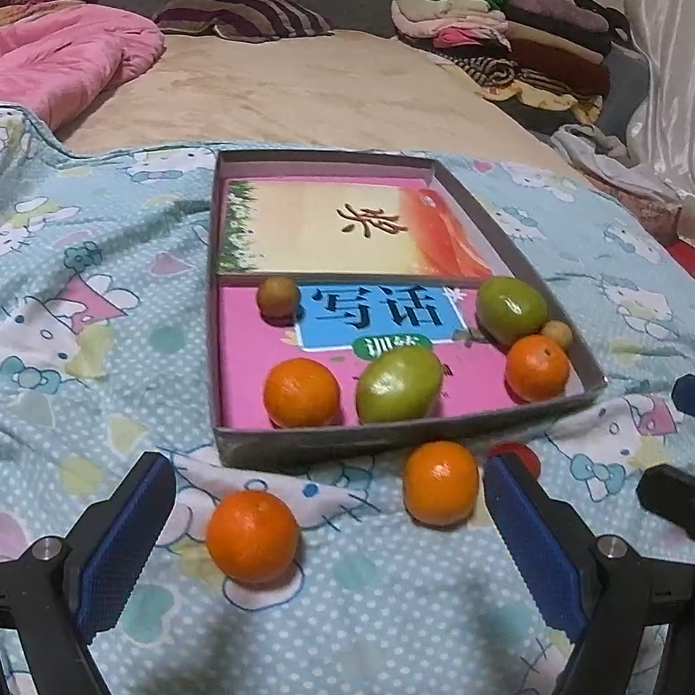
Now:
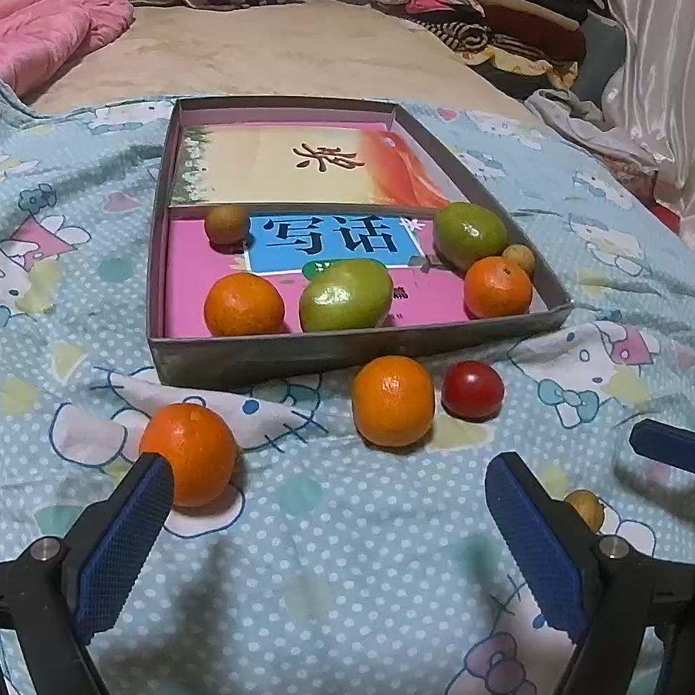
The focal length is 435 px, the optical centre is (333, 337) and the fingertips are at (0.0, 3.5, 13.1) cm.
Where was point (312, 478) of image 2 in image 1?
[366, 555]
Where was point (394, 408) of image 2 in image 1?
[442, 492]
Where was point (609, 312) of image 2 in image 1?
[638, 382]
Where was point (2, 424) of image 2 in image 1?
[66, 502]
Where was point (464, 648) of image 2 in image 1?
out of view
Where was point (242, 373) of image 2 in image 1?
[300, 455]
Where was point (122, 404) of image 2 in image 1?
[184, 483]
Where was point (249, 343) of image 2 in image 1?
[310, 433]
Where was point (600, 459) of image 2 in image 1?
[624, 529]
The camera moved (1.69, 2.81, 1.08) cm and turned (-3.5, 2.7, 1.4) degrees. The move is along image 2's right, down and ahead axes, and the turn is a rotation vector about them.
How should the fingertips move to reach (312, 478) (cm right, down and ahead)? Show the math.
Match in image 1: (366, 555)
Lens distortion: too large to triangulate
Estimated depth ≈ 17.1 cm
Right of the camera ≈ -0.9 cm
Down from the camera ≈ 5.7 cm
From the fingertips = (right, down, depth) − fingertips = (-0.9, 5.7, 17.1) − (0.0, 3.5, 13.1) = (-0.9, 2.2, 4.0) cm
Is that point where the fingertips would close? no
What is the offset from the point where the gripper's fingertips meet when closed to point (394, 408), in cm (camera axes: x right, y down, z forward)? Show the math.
Match in image 1: (442, 492)
Lens distortion: too large to triangulate
Estimated depth ≈ 17.7 cm
Right of the camera = (x − centre x) × depth ÷ focal length = (394 − 333) × 17.7 ÷ 435 = 2.5 cm
Down from the camera = (y − centre y) × depth ÷ focal length = (408 − 337) × 17.7 ÷ 435 = 2.9 cm
From the fingertips = (right, down, depth) − fingertips = (2.5, 2.9, 17.7) − (0.0, 3.5, 13.1) = (2.5, -0.6, 4.6) cm
Is that point where the fingertips would close? no
